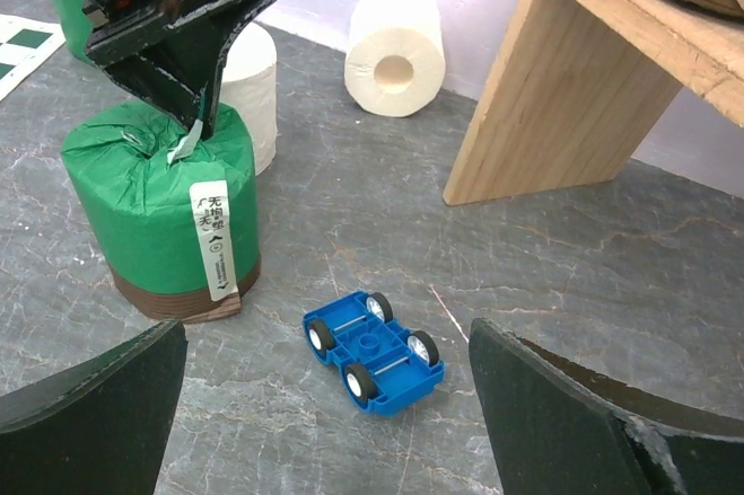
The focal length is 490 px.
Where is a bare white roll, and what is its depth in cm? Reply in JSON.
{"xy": [395, 64], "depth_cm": 49.1}
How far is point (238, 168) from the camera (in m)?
0.284
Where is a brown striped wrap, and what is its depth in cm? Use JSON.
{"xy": [189, 307], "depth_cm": 33.5}
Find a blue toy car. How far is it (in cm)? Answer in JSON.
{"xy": [385, 358], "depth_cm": 31.1}
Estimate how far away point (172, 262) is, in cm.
29.8
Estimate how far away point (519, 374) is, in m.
0.111
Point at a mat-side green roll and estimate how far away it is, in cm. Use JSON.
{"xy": [129, 186], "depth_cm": 26.7}
